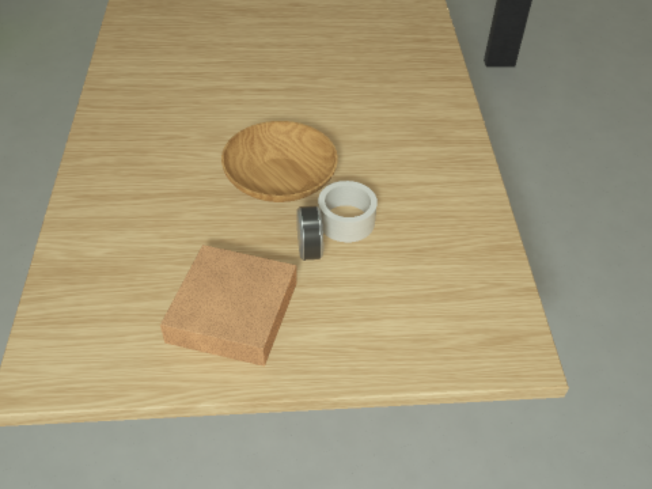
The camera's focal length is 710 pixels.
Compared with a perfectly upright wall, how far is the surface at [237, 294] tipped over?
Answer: 90 degrees.
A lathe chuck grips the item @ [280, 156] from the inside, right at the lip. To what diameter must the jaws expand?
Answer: 0.191 m.
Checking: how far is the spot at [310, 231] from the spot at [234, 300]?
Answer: 0.157 m.
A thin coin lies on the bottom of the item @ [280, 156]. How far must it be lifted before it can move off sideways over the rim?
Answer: 0.045 m.
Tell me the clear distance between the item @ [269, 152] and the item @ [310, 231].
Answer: 0.035 m.
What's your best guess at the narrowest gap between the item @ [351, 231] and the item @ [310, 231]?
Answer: 0.008 m.
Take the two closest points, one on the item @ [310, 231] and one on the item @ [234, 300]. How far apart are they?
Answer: 0.028 m.
